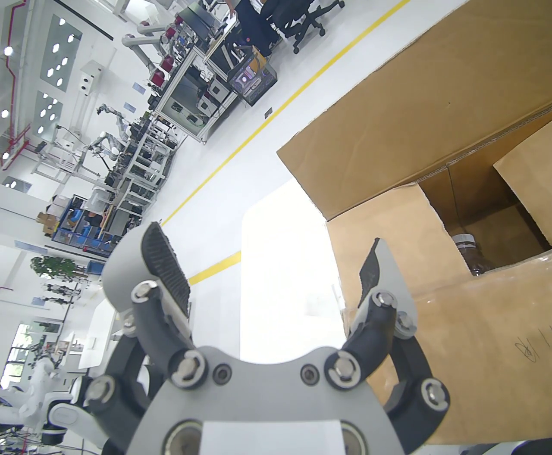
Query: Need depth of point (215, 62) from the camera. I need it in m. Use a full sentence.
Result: The distance between the lens and point (215, 62) is 2.481 m.
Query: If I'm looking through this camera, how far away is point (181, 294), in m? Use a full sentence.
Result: The camera sees point (181, 294) at a depth of 0.105 m.
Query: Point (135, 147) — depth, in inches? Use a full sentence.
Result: From the viewpoint of this photo, point (135, 147) is 160.3 in away.
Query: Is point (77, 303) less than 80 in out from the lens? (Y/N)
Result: N
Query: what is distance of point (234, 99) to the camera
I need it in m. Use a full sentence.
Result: In camera coordinates, point (234, 99) has a depth of 3.095 m.
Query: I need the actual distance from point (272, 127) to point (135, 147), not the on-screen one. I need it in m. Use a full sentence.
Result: The straight-line distance between point (272, 127) and point (135, 147) is 3.472 m.
